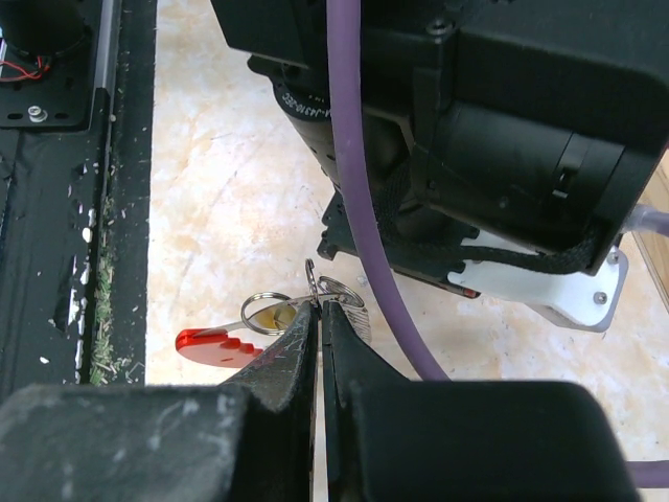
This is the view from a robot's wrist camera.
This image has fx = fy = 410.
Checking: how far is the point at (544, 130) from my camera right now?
10 centimetres
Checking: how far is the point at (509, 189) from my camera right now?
11 centimetres
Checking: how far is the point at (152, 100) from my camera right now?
37 centimetres
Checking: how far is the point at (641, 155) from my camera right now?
9 centimetres
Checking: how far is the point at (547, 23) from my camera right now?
9 centimetres
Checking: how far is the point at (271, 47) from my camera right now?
12 centimetres
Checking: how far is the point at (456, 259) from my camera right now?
20 centimetres
